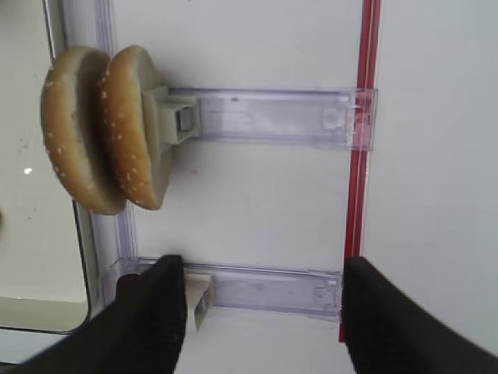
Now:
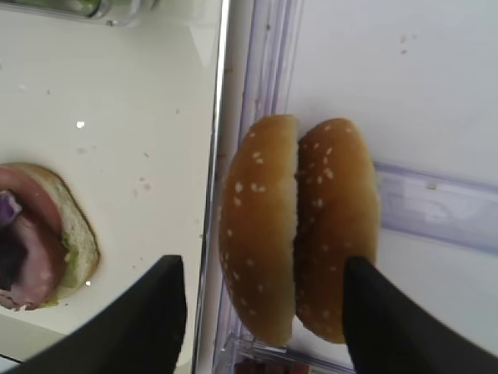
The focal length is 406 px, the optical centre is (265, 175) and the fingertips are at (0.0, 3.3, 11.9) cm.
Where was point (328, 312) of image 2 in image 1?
[128, 174]
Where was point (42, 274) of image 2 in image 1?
out of view
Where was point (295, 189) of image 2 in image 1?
[74, 81]
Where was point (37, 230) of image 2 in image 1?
out of view
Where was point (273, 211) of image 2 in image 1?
[58, 95]
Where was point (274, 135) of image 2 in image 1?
[65, 52]
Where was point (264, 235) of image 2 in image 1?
[54, 113]
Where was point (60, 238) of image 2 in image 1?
out of view
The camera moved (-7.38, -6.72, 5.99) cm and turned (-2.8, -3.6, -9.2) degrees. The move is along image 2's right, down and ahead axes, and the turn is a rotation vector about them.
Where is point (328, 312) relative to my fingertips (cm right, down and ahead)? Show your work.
In image 1: (128, 174)
Lens distortion: small
With the camera's turn undone = (128, 174) rotated by (2.8, 3.6, 9.2) degrees = (159, 135)
Shift in y = 135 - 312 = -177 px
Pixels from centre = 135 - 175 = -40 px
Depth = (focal length × move down - pixels from centre × move ahead) / shift = (406 × (-6.72) - (-40) × 5.99) / (-177) = (-2728.32 - (-239.6)) / (-177) = -2488.72 / (-177) = 14.1 cm
Right of the camera = (x - centre x) × depth / focal length = (328 - 265) × 14.1 / 406 = 2.2 cm
Down from the camera = (y - centre y) × depth / focal length = (312 - 175) × 14.1 / 406 = 4.8 cm
Offset = (right, down, depth) - fingertips = (2.2, 4.8, 14.1) - (0.0, 3.3, 11.9) = (2.2, 1.5, 2.2) cm
Between the fingers? no
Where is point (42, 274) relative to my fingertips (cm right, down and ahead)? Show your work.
In image 1: out of view, so can't triangulate
Estimated depth ≈ 23.1 cm
Right of the camera ≈ -12.5 cm
Down from the camera ≈ 5.6 cm
Offset = (right, down, depth) - fingertips = (-12.5, 5.6, 23.1) - (0.0, 3.3, 11.9) = (-12.5, 2.3, 11.2) cm
Between the fingers? no
